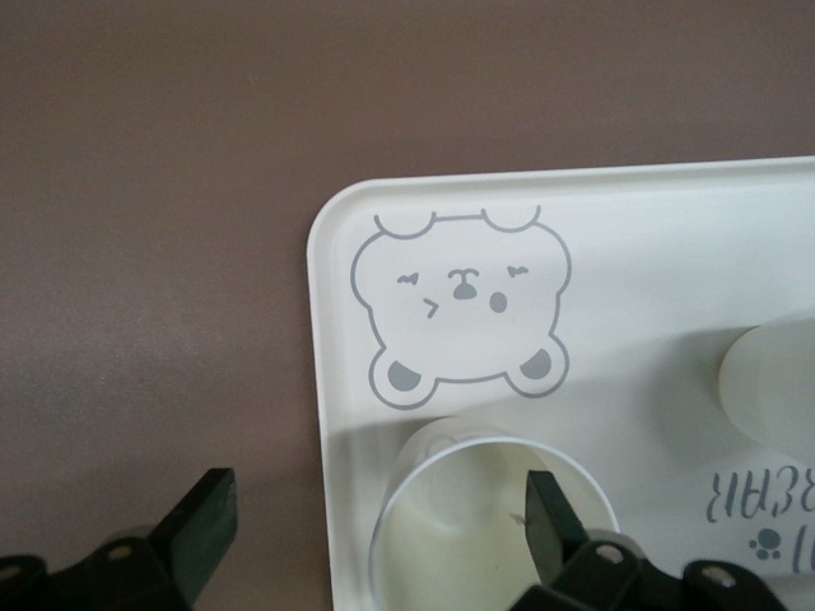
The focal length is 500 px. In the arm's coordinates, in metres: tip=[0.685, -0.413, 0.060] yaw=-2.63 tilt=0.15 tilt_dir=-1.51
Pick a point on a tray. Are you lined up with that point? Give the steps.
Tray: pixel (637, 255)
Going straight down, the gripper lands at: (380, 453)
Offset right in the image ≈ 0.124 m
Offset up in the image ≈ 0.091 m
Image right, in the arm's axes = (cos(yaw), sin(yaw)) = (cos(-2.63), sin(-2.63)) = (-0.872, -0.490)
Image up, in the arm's axes = (-sin(yaw), cos(yaw)) = (0.490, -0.872)
Move = offset right × image right + offset up × image up = 0.124 × (-0.872, -0.490) + 0.091 × (0.490, -0.872) = (-0.064, -0.140) m
Goal = tip + move = (0.685, -0.413) + (-0.064, -0.140) = (0.621, -0.553) m
Length of the move = √((-0.064)² + (-0.140)²) = 0.154 m
Lined up (within 0.02 m)? 0.154 ≥ 0.02, so no
